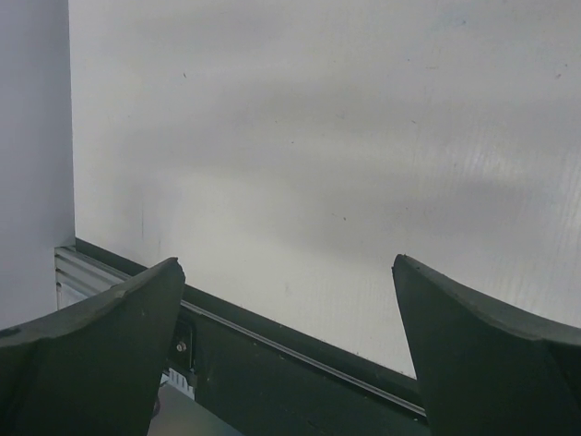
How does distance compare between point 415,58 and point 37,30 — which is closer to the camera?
point 415,58

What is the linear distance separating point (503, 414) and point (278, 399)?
0.38 meters

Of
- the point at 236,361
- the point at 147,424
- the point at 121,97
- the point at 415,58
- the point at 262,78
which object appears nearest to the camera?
the point at 147,424

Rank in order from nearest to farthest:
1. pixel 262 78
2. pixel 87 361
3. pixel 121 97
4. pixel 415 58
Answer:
pixel 87 361, pixel 415 58, pixel 262 78, pixel 121 97

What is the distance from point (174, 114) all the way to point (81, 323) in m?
0.43

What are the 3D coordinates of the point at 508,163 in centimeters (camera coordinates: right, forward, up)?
(16.3, 26.6, 4.0)

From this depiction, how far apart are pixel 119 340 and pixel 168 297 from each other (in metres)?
0.04

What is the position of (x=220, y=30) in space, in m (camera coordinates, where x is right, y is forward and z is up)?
(-0.079, 0.411, 0.214)

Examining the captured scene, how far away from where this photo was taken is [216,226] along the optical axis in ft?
1.46

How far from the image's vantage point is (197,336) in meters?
0.48

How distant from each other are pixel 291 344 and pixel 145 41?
1.435 feet

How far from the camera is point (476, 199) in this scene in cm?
28.1

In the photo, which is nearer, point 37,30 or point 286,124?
point 286,124

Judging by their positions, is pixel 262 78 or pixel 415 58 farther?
pixel 262 78

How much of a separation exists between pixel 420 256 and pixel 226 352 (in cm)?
27.6

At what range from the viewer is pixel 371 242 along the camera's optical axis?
0.33 metres

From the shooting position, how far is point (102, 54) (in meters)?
0.55

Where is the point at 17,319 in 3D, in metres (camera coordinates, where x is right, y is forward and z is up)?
(-0.510, 0.664, -0.189)

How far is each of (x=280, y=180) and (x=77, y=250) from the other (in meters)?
0.49

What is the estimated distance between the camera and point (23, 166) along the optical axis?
0.63 meters

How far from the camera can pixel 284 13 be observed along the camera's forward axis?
1.184 feet

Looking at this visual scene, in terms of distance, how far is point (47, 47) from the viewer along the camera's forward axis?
2.060 feet

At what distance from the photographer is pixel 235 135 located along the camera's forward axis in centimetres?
41.3
